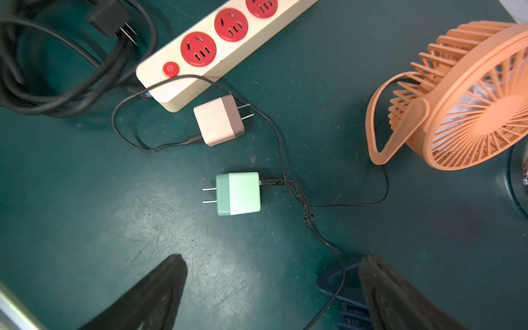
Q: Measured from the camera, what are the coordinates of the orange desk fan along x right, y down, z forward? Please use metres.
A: (0.165, -0.051, 0.150)
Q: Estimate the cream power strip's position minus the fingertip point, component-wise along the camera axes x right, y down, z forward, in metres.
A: (-0.045, -0.185, 0.114)
